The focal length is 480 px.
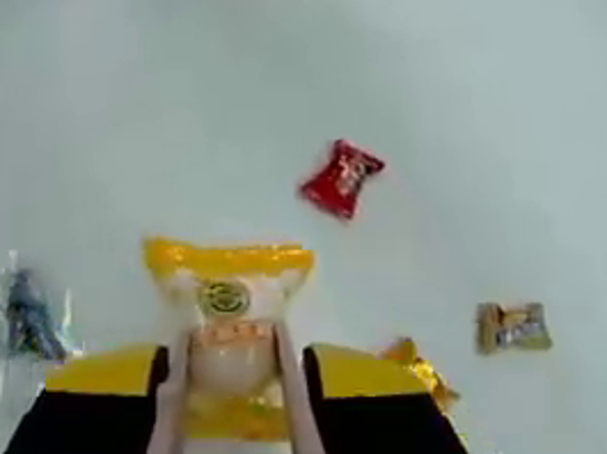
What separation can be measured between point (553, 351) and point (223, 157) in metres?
0.217

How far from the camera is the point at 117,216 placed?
0.789ft

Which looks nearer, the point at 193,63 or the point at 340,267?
the point at 340,267

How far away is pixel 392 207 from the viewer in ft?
0.877

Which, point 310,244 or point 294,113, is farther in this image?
point 294,113

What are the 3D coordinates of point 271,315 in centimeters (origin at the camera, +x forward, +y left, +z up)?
(13.8, 0.9, -2.6)

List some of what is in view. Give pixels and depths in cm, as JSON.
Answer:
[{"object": "yellow snack packet", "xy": [225, 292], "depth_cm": 14.1}, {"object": "white table", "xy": [527, 81], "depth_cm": 33.5}, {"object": "small brown packet", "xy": [511, 326], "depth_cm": 23.6}, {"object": "red packet", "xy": [342, 175], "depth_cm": 25.9}]

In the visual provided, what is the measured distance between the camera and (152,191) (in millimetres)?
251

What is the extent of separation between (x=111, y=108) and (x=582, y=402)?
12.81 inches

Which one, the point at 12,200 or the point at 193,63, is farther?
the point at 193,63

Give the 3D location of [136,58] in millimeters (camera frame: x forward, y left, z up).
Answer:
(292, 110, 109)

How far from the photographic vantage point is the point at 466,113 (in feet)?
1.012

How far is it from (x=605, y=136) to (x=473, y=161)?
13.5 centimetres

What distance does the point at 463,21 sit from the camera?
1.172 ft

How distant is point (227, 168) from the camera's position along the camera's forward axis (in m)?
0.264

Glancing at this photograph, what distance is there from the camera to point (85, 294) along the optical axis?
21.9 centimetres

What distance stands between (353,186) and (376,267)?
44 mm

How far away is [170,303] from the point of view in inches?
5.46
